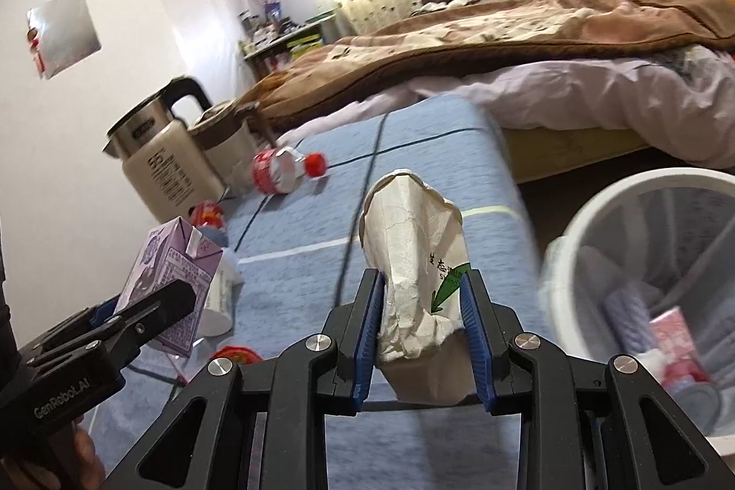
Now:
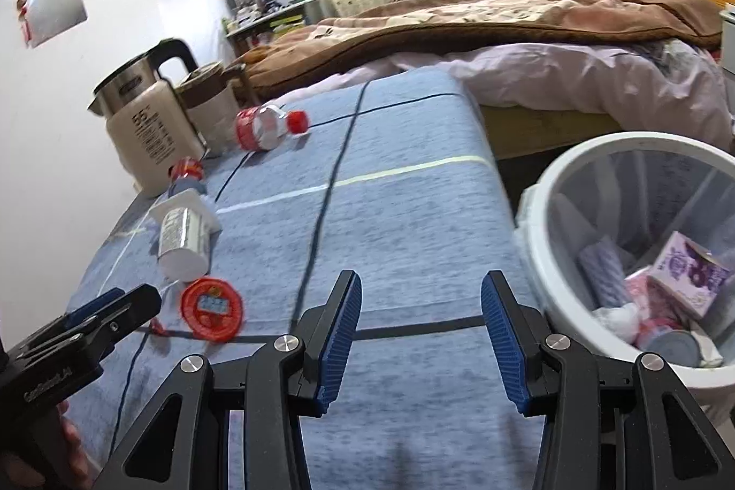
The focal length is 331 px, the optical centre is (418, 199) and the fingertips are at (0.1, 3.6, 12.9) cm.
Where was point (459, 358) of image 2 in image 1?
[479, 432]
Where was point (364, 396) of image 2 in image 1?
[388, 465]
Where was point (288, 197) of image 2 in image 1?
[308, 250]
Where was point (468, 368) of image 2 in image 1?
[488, 442]
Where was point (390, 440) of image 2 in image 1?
out of view
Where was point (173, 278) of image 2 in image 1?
[197, 337]
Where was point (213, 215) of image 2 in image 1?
[234, 268]
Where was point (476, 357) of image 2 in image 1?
[496, 432]
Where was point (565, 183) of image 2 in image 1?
[592, 233]
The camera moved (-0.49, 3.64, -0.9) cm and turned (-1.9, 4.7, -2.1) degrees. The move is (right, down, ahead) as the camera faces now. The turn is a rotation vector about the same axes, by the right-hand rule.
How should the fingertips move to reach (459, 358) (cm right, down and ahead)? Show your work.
Match in image 1: (479, 432)
Lens distortion: too large to triangulate
Depth by eye ~ 15.2 cm
Right of the camera ~ 2.0 cm
Down from the camera ~ 8.0 cm
From the fingertips = (right, down, depth) - fingertips = (2.0, 8.0, 15.2) - (0.1, 3.6, 12.9) = (1.9, 4.4, 2.3) cm
Would closing now pinch that exact spot? no
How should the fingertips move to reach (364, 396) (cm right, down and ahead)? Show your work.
Match in image 1: (388, 465)
Lens distortion: too large to triangulate
Depth by eye ~ 14.5 cm
Right of the camera ~ -2.8 cm
Down from the camera ~ 10.0 cm
From the fingertips = (right, down, depth) - fingertips = (-2.8, 10.0, 14.5) - (0.1, 3.6, 12.9) = (-2.9, 6.4, 1.6) cm
Would closing now pinch that exact spot? no
